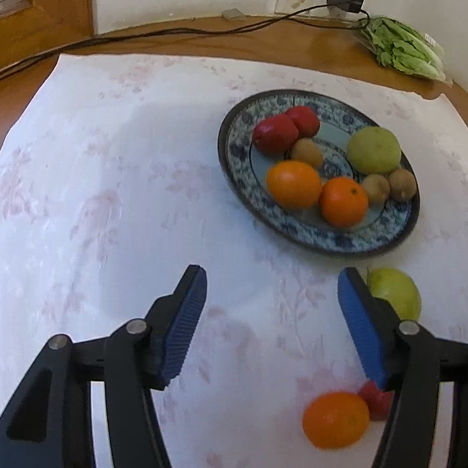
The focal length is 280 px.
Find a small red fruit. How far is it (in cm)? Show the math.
Position in the image: (303, 116)
Edge pixels: (295, 106), (315, 134)
Size in pixels = √((315 − 295)² + (134 − 106)²) = 34 px
Real size ≈ 2.8 cm
Distance = focal length × real size ÷ size in pixels = 280 × 2.8 ÷ 34 = 23.1 cm
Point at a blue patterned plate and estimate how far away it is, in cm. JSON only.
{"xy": [387, 224], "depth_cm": 20.8}
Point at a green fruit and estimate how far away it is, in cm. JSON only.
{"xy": [372, 152], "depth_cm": 21.0}
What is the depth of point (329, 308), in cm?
16.8
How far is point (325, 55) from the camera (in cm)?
40.4
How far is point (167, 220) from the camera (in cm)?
17.5
